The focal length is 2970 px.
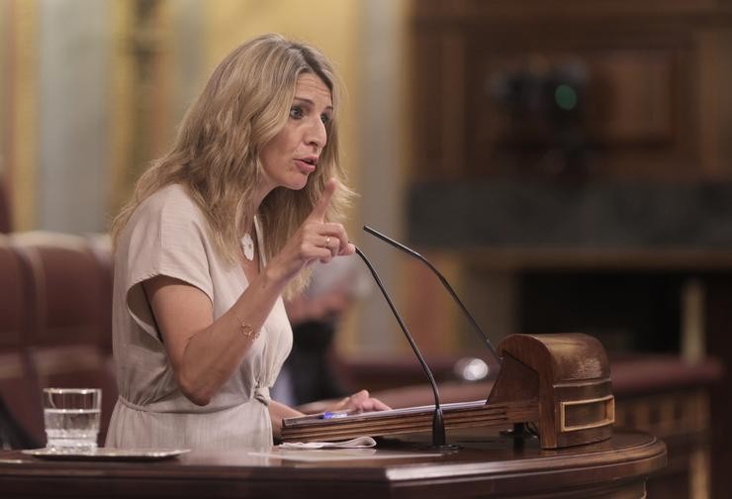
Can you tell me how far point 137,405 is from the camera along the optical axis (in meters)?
4.67

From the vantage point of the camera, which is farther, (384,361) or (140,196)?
(384,361)

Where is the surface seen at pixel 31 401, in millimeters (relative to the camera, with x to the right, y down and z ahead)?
(-932, 423, 8273)

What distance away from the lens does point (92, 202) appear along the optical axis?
1433 centimetres

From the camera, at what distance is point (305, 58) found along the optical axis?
4.89 meters

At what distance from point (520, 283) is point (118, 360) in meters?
10.7

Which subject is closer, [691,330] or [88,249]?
[88,249]

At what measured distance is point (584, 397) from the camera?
4461 mm

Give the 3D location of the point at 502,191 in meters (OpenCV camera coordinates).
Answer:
(0.66, -0.28, 14.48)

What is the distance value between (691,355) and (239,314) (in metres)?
10.3

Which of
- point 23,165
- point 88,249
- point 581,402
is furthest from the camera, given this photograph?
point 23,165

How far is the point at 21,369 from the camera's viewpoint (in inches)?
327

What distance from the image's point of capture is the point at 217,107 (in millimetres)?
4781

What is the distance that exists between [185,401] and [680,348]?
1084 cm

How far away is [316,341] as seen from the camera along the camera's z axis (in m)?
9.70

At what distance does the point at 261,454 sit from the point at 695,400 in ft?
21.8

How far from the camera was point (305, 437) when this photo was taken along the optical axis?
4.55 m

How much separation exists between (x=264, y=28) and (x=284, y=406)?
10087 mm

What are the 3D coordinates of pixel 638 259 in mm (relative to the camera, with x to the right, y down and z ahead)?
(1333, 51, 14539)

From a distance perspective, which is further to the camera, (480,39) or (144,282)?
(480,39)

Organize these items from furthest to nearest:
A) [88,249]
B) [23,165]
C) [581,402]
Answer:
[23,165], [88,249], [581,402]

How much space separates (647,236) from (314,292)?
477 cm

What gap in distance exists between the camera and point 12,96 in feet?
44.3
